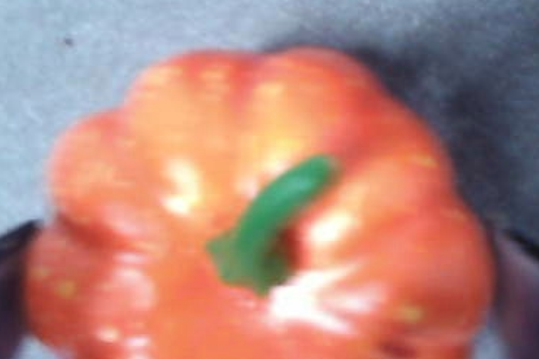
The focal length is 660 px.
Straight-line range from the fingertips to the green stem: 5 cm.
